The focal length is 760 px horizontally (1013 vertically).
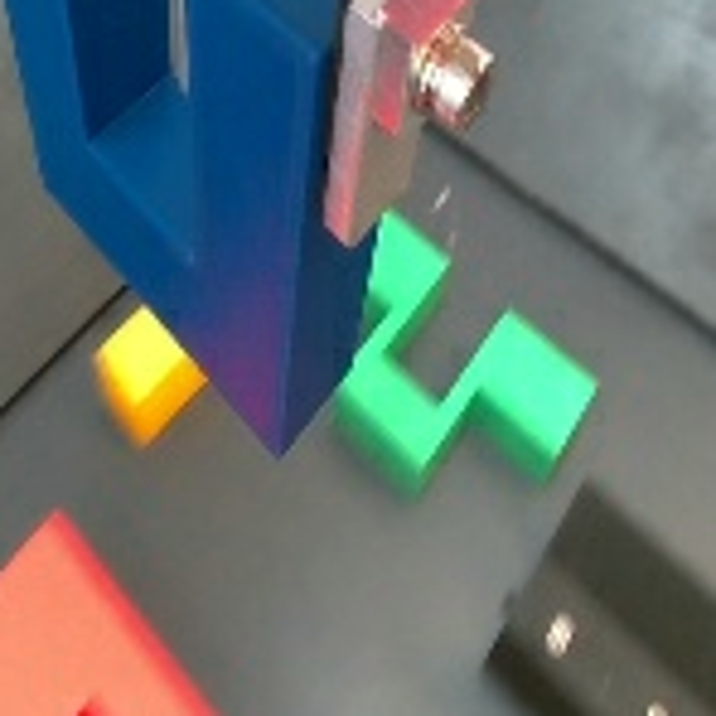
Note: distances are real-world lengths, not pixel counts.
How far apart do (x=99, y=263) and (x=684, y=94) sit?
38.5 centimetres

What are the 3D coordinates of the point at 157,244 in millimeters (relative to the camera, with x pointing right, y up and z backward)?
(-51, 22, -189)

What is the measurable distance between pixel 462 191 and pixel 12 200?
309mm

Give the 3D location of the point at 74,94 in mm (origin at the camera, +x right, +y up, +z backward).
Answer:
(-72, 51, -183)

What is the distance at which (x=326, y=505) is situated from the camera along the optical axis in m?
0.436

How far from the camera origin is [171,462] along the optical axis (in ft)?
1.426

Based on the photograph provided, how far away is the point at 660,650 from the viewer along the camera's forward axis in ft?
1.356

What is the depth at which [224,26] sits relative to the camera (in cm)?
12.9

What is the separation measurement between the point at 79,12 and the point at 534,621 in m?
0.332

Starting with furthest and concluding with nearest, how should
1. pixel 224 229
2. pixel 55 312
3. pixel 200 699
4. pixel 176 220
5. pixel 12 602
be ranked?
pixel 55 312
pixel 200 699
pixel 12 602
pixel 176 220
pixel 224 229

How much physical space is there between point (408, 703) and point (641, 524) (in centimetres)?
13.6

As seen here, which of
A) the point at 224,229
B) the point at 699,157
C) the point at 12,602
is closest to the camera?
the point at 224,229

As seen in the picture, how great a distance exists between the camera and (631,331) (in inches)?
20.31

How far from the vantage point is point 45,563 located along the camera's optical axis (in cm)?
34.4

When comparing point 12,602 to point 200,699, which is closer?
point 12,602

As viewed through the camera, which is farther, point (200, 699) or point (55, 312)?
point (55, 312)

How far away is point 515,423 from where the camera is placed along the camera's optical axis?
1.455 ft

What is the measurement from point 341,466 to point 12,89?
0.258 m

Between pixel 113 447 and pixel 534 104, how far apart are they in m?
0.336

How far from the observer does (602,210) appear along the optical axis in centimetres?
53.2

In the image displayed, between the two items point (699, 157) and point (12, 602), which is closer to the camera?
point (12, 602)

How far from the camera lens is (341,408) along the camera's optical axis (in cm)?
45.0

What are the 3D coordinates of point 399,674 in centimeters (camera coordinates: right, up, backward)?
(1.9, -12.0, -40.1)
